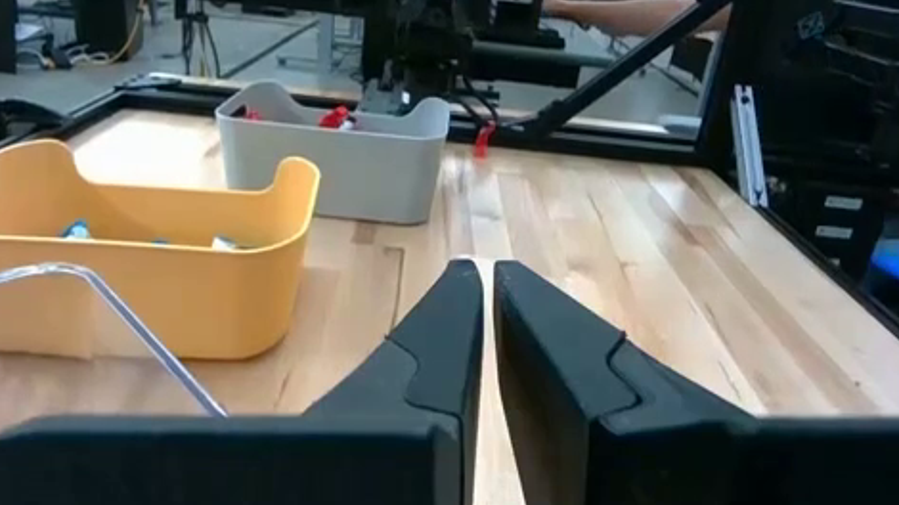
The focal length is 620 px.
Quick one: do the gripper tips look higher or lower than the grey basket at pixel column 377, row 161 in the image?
lower
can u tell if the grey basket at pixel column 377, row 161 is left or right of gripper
left
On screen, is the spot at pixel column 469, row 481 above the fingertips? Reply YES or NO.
NO
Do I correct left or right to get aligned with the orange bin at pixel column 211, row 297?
left
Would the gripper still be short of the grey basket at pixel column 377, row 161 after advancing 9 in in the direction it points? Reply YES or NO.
YES
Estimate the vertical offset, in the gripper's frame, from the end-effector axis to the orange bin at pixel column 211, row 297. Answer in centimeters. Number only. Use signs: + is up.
-11.2
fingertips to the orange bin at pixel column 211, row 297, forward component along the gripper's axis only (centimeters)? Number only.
18.2
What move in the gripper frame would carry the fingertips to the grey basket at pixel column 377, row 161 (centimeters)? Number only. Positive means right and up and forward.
[-5.6, -10.5, 38.3]
